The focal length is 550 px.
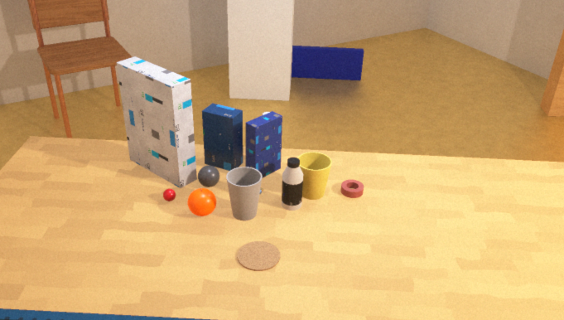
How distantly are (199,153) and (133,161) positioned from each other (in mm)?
182

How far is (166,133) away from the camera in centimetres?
137.0

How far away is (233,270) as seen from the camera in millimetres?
1174

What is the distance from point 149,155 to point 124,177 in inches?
3.50

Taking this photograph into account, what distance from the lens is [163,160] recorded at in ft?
4.684

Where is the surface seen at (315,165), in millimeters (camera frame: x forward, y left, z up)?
(1426, -86, -14)

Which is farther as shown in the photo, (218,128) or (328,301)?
(218,128)

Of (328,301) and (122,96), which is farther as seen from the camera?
(122,96)

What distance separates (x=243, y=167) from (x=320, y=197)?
0.724 ft

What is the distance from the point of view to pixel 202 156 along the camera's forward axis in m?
1.569

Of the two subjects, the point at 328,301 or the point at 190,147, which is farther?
the point at 190,147

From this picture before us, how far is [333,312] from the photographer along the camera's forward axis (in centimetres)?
108.1

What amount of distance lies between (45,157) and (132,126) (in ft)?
0.937

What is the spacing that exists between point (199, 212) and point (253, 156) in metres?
0.221

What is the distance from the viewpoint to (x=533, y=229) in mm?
1323

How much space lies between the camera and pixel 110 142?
1622 millimetres

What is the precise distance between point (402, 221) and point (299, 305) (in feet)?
1.246

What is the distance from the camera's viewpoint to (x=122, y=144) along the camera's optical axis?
1.612m

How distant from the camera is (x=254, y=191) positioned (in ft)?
4.183

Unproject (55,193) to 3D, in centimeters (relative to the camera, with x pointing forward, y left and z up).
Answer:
(139.6, 57.1, -8.5)

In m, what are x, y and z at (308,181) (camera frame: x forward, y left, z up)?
(1.365, -0.066, -0.053)
